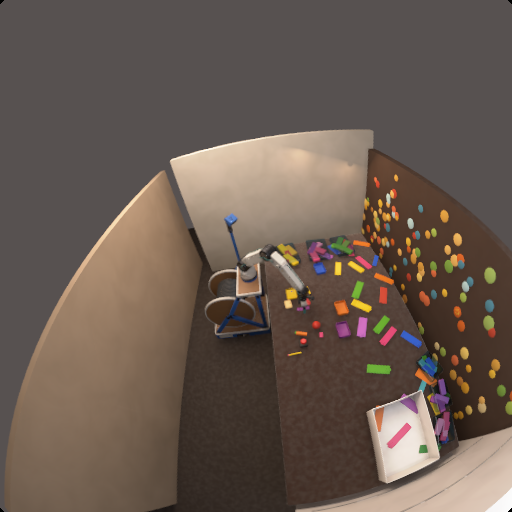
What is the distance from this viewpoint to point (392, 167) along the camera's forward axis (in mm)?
1935

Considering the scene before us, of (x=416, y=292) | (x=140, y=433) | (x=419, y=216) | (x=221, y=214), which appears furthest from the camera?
(x=221, y=214)

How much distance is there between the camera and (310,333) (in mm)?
1703

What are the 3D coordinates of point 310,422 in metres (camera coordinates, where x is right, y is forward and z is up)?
(0.375, 1.150, -1.147)

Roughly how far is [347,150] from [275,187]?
1084 millimetres

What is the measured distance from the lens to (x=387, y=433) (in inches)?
36.40

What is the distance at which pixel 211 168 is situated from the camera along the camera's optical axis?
2509 millimetres

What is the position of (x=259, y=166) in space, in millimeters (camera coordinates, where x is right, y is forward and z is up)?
(43, 2527, 1109)

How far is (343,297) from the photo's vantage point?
1.91 meters

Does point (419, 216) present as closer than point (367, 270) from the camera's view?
Yes

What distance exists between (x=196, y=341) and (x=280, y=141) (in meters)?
2.74

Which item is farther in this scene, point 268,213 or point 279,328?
point 268,213

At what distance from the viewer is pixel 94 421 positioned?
835 mm

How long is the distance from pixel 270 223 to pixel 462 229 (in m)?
2.42

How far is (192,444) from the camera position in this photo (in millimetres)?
1611

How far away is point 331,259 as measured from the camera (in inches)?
90.98

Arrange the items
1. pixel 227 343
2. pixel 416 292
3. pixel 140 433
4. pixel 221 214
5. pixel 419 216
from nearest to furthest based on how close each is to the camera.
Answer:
1. pixel 140 433
2. pixel 419 216
3. pixel 416 292
4. pixel 227 343
5. pixel 221 214

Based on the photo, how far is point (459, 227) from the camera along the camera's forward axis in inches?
44.91

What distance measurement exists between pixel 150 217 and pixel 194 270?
4.457ft

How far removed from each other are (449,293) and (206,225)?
304.7 centimetres

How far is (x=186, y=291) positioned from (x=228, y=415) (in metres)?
1.75

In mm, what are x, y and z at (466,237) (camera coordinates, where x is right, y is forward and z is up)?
(1585, 1076, 139)

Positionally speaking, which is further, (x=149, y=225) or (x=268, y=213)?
(x=268, y=213)
